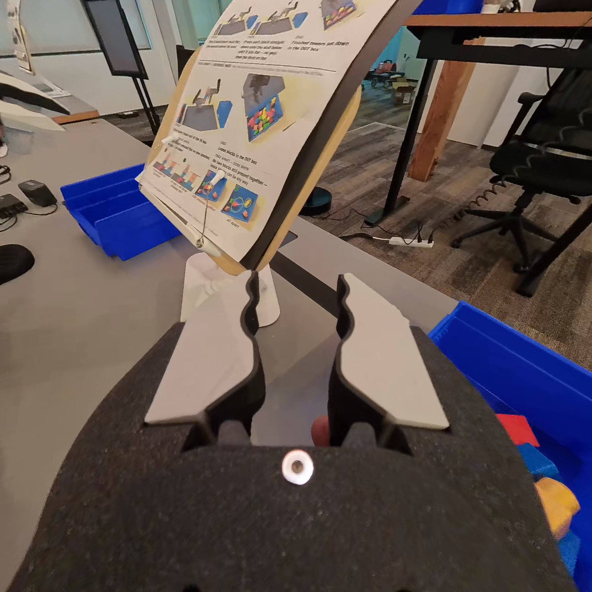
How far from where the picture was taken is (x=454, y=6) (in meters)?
1.023

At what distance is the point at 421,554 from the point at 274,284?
453 mm

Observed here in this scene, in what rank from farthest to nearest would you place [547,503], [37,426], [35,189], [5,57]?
1. [5,57]
2. [35,189]
3. [37,426]
4. [547,503]

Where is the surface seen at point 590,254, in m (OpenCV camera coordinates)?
(1.977, -0.279, 1.669)

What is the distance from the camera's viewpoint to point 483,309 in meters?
1.360

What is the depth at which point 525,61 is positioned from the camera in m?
0.936

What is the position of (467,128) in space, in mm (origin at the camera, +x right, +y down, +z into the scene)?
(2098, -2042, 3032)

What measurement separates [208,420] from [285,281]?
43.3 centimetres

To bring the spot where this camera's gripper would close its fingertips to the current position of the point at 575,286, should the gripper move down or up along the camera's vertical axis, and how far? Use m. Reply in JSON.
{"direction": "up", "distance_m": 0.045}

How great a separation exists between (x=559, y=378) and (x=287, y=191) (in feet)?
1.155

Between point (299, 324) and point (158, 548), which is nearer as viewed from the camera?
point (158, 548)

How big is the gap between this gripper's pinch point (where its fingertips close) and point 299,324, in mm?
282

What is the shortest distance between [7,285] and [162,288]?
1.006ft

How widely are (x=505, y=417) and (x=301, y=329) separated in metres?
0.278

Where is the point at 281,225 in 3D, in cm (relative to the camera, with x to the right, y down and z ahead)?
(-1.4, -7.0, 24.5)

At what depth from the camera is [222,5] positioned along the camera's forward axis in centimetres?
418.1

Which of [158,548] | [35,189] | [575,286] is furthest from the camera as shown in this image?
[575,286]

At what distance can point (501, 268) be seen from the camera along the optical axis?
62.30 inches

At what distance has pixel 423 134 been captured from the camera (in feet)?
7.258

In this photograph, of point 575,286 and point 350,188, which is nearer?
point 575,286

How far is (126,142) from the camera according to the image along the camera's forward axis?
119.6 centimetres

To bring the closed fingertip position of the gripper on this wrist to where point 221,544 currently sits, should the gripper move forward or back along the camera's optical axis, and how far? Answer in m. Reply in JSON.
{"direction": "back", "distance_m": 0.103}

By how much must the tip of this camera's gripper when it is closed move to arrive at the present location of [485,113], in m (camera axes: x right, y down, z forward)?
(2.177, -2.083, 2.708)

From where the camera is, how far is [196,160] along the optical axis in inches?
13.23

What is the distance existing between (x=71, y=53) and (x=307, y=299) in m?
5.476

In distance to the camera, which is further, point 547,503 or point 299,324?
point 299,324

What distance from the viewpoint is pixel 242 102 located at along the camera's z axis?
29.5cm
